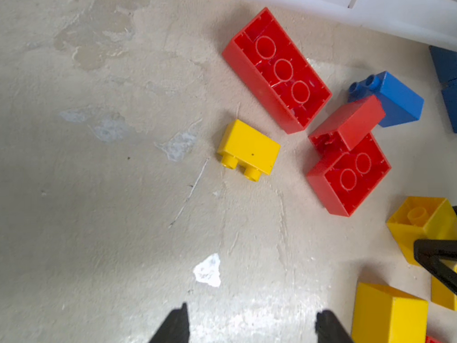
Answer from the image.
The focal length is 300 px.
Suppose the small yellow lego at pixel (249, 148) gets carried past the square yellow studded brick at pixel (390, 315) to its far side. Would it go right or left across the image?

right

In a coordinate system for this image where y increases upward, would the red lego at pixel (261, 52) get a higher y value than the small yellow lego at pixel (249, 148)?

yes

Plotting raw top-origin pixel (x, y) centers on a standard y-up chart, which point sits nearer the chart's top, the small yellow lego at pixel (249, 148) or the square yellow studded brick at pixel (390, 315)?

the square yellow studded brick

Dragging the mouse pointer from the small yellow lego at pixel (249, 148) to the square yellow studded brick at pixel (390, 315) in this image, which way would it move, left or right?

right

